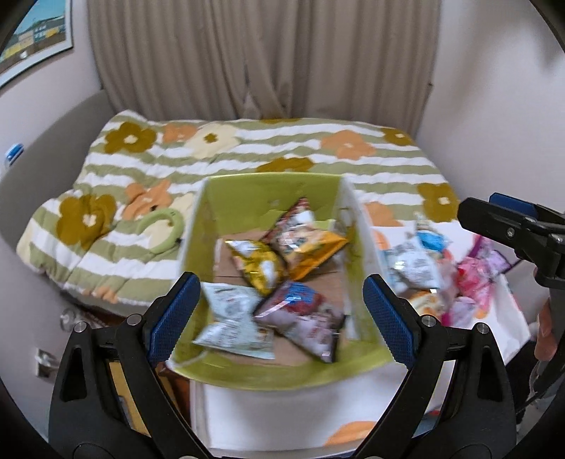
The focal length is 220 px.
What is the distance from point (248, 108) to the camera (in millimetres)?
1195

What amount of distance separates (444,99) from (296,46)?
3.036 ft

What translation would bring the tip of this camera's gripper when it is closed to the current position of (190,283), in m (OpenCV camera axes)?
(-0.045, -0.001, -0.031)

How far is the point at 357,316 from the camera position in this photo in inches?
11.64

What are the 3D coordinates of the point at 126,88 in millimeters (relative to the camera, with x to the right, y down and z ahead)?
(-999, -826, 944)

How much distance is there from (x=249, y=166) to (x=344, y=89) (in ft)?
2.67

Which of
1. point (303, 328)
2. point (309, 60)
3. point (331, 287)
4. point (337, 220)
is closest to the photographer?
point (303, 328)

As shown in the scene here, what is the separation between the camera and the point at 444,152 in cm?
99.7

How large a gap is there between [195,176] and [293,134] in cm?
53.8

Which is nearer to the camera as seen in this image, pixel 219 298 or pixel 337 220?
pixel 219 298

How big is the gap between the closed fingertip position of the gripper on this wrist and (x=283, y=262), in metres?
0.21

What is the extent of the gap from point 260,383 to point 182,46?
4.823 ft

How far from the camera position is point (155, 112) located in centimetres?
115.5

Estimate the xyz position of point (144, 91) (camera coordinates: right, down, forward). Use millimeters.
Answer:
(-875, -798, 1009)

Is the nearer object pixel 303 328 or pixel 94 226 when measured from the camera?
pixel 303 328

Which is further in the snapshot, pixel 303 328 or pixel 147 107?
pixel 147 107

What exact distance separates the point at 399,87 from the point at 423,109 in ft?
0.74

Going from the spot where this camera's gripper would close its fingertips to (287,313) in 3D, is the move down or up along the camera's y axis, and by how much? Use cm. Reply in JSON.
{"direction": "down", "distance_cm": 8.4}

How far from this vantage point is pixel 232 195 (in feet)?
1.24

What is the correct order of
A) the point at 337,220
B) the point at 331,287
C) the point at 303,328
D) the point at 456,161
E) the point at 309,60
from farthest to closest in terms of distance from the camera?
the point at 309,60 → the point at 456,161 → the point at 337,220 → the point at 331,287 → the point at 303,328

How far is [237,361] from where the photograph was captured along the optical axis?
0.26m

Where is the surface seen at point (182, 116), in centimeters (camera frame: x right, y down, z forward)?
(-67.1, -67.8, 125.0)

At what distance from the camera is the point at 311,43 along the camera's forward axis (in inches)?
36.52

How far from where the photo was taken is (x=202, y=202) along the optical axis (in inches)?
12.93

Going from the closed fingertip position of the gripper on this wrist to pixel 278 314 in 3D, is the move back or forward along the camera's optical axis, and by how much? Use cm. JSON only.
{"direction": "forward", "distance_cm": 11.9}

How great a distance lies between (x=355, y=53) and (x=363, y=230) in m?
1.22

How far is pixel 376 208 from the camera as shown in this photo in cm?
75.4
